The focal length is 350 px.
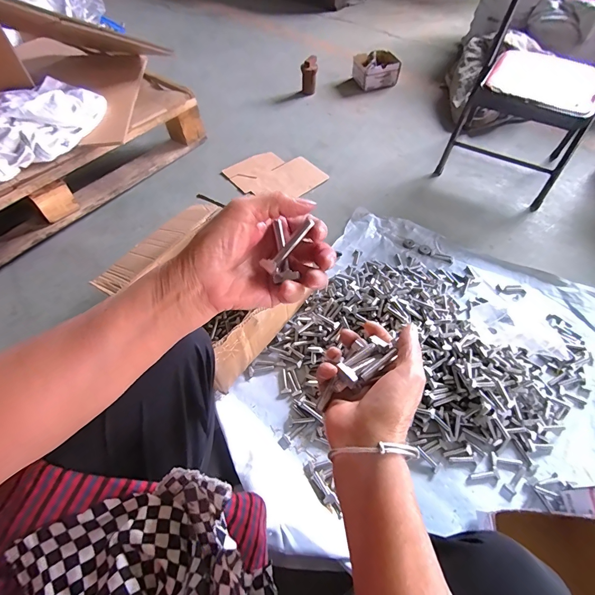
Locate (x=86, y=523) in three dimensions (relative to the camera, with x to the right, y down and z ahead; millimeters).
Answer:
(-163, 175, 267)

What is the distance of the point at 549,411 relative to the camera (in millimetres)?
687

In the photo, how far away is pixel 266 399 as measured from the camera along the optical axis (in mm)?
722

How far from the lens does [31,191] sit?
2.950ft

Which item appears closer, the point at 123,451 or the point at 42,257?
the point at 123,451

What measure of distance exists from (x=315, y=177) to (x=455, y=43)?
1281mm

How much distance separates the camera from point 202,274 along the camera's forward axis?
0.25m

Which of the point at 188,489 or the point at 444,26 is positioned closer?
the point at 188,489

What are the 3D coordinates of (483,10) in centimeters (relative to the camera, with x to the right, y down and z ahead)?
(80.6, -124.2, 149.5)

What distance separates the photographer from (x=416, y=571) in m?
0.20

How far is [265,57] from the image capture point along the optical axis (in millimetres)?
1658

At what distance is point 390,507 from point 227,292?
18.3cm

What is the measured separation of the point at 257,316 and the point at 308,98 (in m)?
1.19

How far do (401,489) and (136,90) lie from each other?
4.282ft

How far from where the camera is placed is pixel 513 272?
0.90 m

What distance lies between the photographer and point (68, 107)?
93.0 cm

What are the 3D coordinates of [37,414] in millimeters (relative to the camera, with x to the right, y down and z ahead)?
(-178, 80, 236)

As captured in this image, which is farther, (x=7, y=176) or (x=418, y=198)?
(x=418, y=198)

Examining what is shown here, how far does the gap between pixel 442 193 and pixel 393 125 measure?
0.43 m

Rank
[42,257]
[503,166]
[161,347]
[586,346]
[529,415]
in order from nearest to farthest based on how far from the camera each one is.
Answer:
1. [161,347]
2. [529,415]
3. [586,346]
4. [42,257]
5. [503,166]

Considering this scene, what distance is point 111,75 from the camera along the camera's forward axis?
47.19 inches

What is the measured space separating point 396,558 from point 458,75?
64.07 inches

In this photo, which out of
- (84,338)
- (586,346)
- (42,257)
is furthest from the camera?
(42,257)
